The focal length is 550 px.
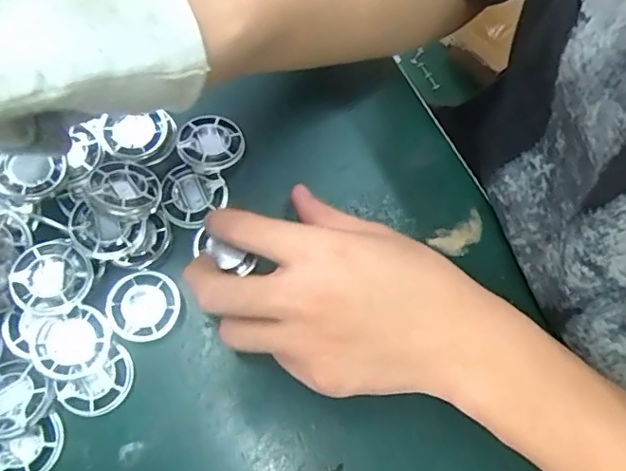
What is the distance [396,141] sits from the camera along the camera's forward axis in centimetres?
34.6

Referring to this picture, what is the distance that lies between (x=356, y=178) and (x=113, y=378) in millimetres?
178

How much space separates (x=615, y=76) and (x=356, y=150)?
157mm

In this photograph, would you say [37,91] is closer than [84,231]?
Yes

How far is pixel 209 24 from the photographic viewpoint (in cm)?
23.3

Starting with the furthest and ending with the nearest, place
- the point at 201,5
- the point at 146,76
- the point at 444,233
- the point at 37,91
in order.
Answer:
1. the point at 444,233
2. the point at 201,5
3. the point at 146,76
4. the point at 37,91

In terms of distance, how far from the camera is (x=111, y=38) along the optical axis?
0.198m

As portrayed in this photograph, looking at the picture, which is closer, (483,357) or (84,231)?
(483,357)

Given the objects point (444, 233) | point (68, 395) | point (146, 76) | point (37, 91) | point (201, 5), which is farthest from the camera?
point (444, 233)

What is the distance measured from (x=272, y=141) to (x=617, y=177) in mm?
200

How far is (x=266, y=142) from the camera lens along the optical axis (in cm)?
35.6

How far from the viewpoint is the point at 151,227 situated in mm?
312

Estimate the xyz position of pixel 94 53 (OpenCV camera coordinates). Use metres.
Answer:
(-0.076, -0.063, 0.193)

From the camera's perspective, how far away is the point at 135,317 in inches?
11.79

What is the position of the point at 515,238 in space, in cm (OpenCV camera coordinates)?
(11.6, 0.2, 31.7)

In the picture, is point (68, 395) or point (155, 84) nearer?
point (155, 84)

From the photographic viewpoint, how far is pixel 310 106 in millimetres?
363

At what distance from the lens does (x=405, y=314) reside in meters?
0.252

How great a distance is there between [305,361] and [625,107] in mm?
171

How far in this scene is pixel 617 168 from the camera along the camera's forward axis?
229 millimetres

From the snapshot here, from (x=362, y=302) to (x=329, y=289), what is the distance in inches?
0.64

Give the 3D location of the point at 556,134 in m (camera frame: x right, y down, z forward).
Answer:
(0.126, -0.052, 0.286)

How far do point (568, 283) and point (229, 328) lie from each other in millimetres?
171
